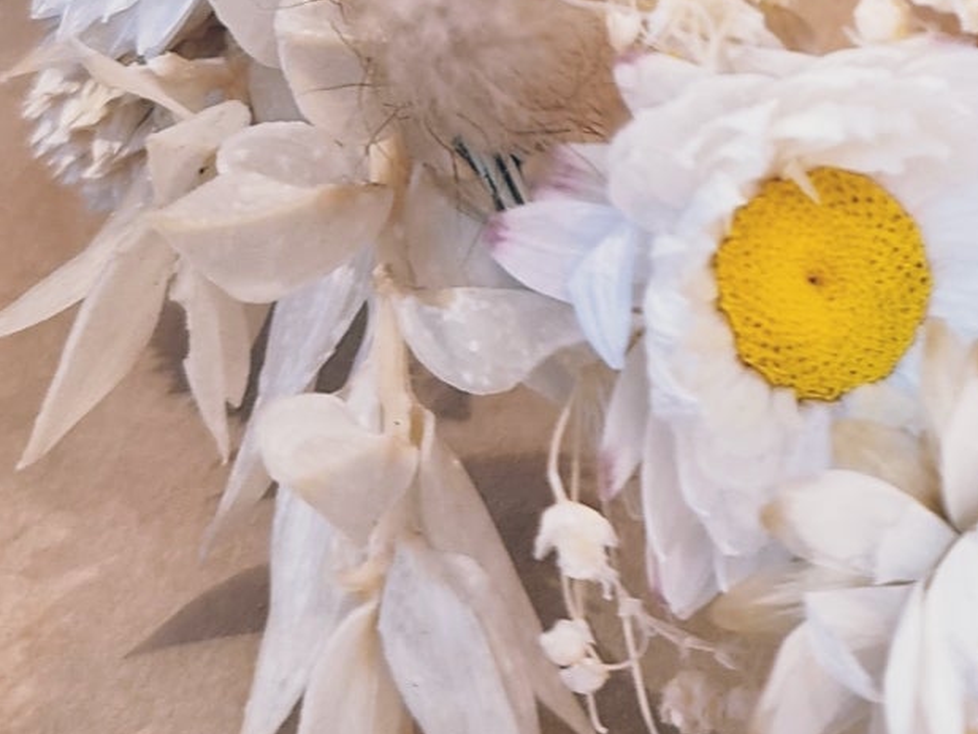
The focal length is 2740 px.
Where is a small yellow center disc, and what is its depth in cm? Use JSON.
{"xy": [821, 284], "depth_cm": 15.9}
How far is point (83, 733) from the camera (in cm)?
19.0
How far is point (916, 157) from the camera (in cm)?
15.9
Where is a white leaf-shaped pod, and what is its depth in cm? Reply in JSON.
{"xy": [471, 703], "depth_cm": 17.0}
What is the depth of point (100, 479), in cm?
20.7
